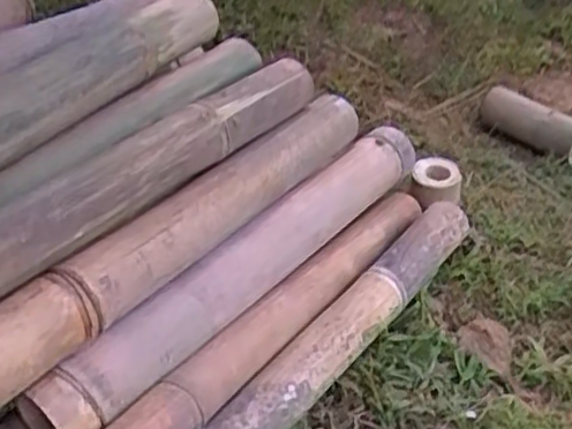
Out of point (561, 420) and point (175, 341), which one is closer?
point (175, 341)

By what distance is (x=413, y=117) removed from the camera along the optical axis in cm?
137.2

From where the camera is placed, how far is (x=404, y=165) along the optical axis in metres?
1.025

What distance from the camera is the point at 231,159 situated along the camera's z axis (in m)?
0.853

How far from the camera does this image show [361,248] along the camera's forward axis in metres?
0.944

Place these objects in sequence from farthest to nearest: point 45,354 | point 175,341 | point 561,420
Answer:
point 561,420
point 175,341
point 45,354

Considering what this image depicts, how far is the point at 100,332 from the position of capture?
0.678m

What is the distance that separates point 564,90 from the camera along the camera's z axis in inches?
61.43

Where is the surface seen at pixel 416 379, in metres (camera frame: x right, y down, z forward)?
(0.143, 0.181, 0.829)

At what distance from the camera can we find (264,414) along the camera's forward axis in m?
0.727

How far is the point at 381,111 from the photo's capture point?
135.2cm

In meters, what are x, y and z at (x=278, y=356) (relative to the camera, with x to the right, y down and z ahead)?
(-0.008, 0.149, 0.788)

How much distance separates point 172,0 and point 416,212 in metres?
0.426

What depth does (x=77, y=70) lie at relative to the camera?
789 millimetres

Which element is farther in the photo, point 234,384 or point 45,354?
point 234,384

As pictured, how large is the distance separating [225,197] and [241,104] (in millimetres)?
126

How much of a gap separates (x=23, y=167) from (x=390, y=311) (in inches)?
16.83

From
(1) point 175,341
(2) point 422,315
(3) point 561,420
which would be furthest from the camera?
(2) point 422,315

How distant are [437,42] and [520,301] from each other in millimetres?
896

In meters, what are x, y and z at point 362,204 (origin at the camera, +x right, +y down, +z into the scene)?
(0.099, -0.013, 0.975)

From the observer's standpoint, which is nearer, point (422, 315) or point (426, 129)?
point (422, 315)

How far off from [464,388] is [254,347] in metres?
0.241

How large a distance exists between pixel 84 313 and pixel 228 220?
20.8cm
